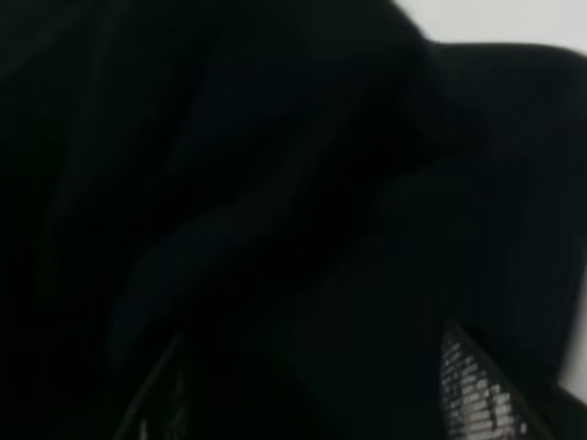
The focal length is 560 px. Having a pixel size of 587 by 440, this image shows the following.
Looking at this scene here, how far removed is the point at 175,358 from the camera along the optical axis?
0.111 meters

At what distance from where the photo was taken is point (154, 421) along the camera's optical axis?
0.099m

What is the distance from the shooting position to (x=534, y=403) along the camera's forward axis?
3.33 inches

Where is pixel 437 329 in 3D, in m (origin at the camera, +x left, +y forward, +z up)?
(-0.040, 0.160, -0.031)

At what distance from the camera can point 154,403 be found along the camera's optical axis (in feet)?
0.322

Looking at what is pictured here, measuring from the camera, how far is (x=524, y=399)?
0.086 meters

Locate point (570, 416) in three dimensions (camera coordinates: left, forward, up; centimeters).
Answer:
(-3.9, 8.1, -2.8)

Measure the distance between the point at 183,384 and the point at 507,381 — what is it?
0.211 ft

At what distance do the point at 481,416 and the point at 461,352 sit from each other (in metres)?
0.012

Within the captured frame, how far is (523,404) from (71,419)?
2.67 inches

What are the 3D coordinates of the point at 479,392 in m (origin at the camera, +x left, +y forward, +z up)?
(-0.032, 0.098, -0.030)

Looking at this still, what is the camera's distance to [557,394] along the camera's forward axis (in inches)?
3.43

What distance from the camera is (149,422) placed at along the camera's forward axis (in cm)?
9.6

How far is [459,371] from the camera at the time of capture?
0.353 feet

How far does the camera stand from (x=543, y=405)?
0.276 ft
